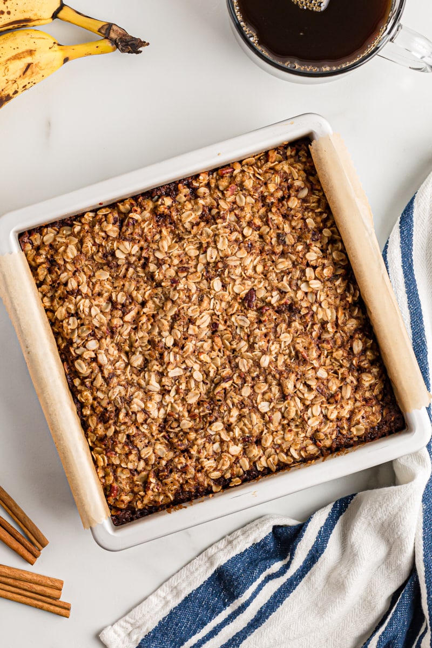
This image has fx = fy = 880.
> Where along the depth axis is the banana stem at (x=103, y=29), counting from the camera? Tell me briefly.
The banana stem at (x=103, y=29) appears at a camera distance of 56.8 centimetres.
> Where along the depth axis is the surface at (x=235, y=73), counting from the camera? Tell me briefly.
The surface at (x=235, y=73) appears at a camera distance of 59.6 centimetres.
> Where along the depth axis is the surface at (x=301, y=472), counting from the camera? Tell me briefly.
The surface at (x=301, y=472) appears at a camera distance of 52.9 centimetres.
